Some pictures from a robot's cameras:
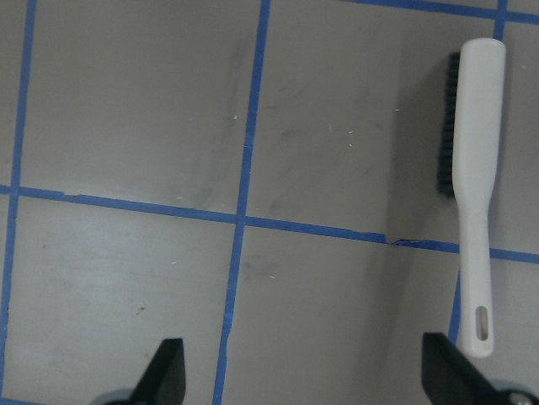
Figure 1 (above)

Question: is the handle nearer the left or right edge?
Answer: right

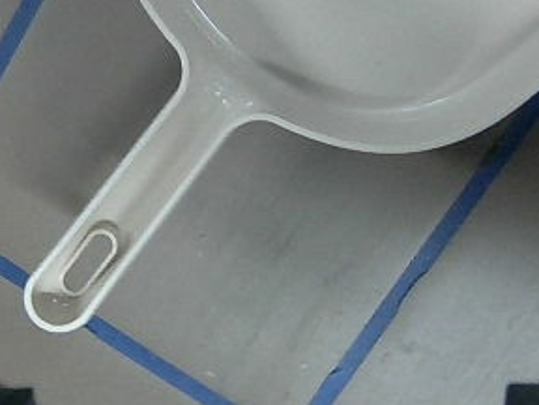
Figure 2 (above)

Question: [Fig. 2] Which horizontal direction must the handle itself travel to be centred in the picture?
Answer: right

